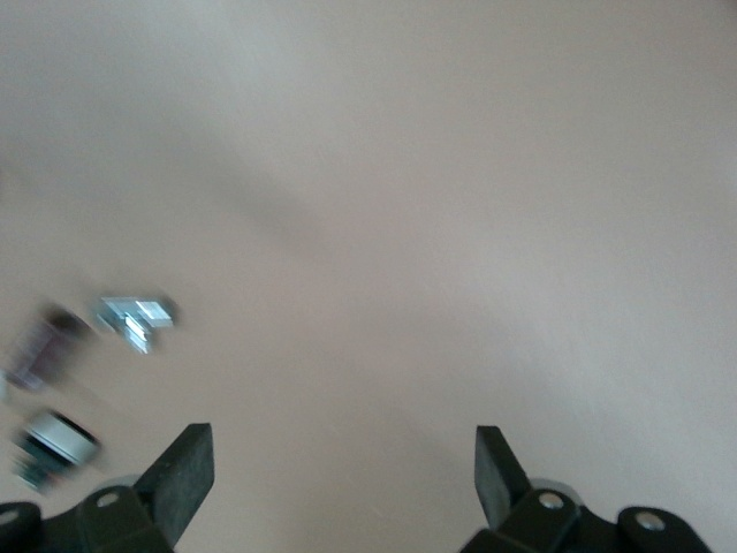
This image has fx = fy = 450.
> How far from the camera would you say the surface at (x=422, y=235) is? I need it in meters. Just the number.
0.355
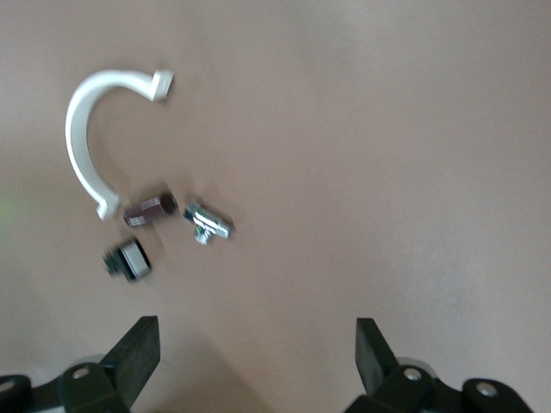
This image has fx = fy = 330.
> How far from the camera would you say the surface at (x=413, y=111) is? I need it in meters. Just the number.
0.312
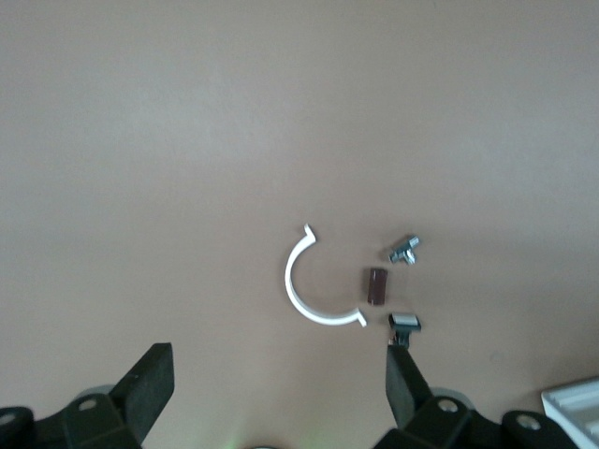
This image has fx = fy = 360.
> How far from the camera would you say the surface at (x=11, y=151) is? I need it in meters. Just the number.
0.624
